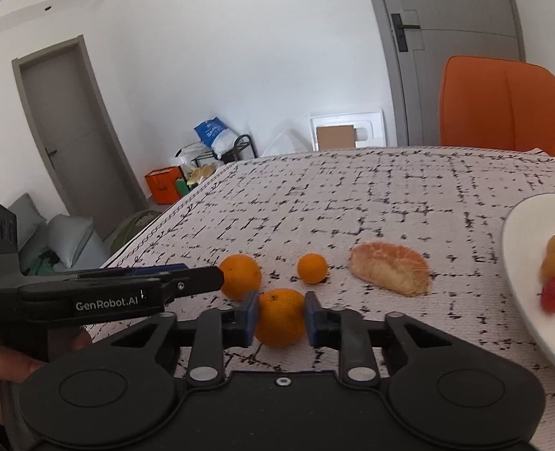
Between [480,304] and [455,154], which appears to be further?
[455,154]

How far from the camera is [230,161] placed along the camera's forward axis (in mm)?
1937

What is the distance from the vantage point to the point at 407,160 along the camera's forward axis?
0.357 m

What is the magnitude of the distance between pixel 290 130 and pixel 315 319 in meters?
1.776

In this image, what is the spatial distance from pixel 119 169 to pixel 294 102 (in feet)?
6.027

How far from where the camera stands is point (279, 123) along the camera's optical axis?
174.1 centimetres

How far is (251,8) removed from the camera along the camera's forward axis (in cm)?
129.7

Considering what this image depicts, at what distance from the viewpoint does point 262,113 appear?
5.723ft

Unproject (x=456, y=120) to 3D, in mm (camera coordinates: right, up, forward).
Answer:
(392, 235, 465)

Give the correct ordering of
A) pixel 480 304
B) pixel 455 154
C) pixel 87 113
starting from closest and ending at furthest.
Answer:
pixel 480 304 < pixel 455 154 < pixel 87 113

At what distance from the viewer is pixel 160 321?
81mm

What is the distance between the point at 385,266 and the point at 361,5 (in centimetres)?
157.3

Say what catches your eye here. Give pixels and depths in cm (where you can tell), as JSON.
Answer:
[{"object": "plate", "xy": [521, 268]}, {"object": "orange", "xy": [281, 316], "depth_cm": 12.6}, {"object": "small mandarin", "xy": [313, 268], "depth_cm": 21.0}]

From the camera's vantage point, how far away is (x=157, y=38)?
161.7 centimetres

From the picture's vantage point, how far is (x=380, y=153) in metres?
0.397

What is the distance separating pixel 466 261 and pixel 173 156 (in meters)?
2.476

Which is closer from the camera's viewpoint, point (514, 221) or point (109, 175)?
point (514, 221)

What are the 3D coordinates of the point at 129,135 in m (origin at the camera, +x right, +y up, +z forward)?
(-1.468, 0.896, 2.278)
